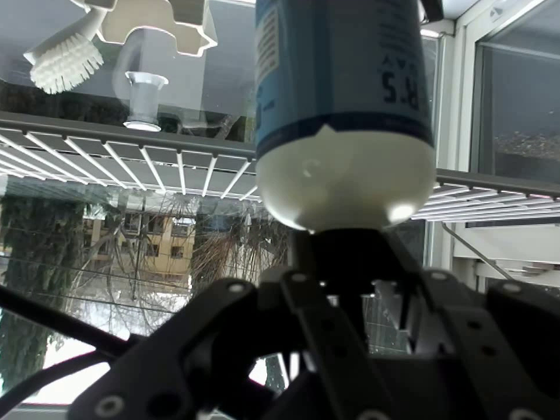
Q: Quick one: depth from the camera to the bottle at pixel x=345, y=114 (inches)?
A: The distance between the lens and the bottle at pixel x=345, y=114 is 5.4 in.
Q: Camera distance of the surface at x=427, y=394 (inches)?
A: The z-distance from the camera to the surface at x=427, y=394 is 3.4 in.
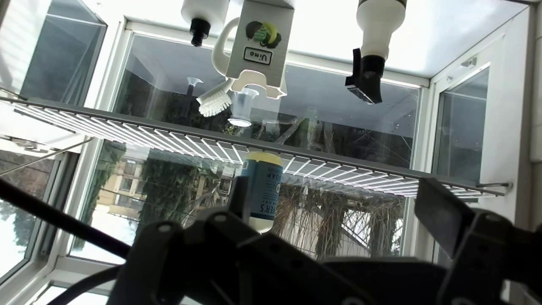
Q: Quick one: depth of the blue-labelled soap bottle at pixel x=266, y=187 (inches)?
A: The distance between the lens and the blue-labelled soap bottle at pixel x=266, y=187 is 19.0 in.
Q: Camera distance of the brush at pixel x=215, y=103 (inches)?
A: The z-distance from the camera to the brush at pixel x=215, y=103 is 24.0 in.
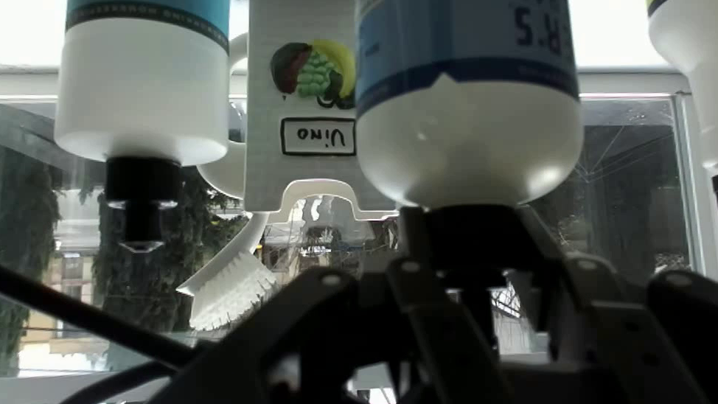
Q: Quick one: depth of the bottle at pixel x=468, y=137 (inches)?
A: The distance between the lens and the bottle at pixel x=468, y=137 is 5.3 in.
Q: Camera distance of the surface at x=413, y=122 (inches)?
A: The z-distance from the camera to the surface at x=413, y=122 is 5.4 in.
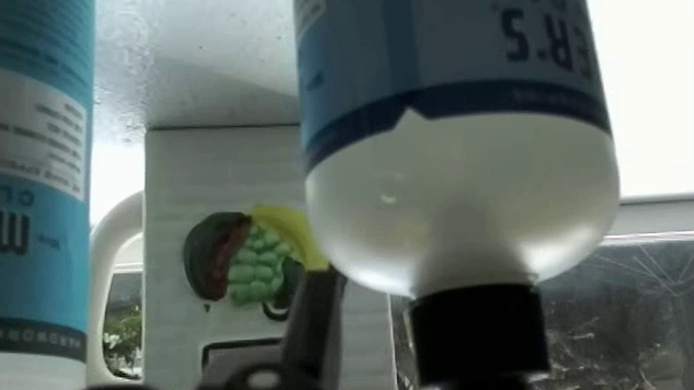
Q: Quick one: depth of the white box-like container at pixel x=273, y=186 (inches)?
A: The distance between the lens and the white box-like container at pixel x=273, y=186 is 15.1 in.
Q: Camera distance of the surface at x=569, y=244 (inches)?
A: The z-distance from the camera to the surface at x=569, y=244 is 6.2 in.
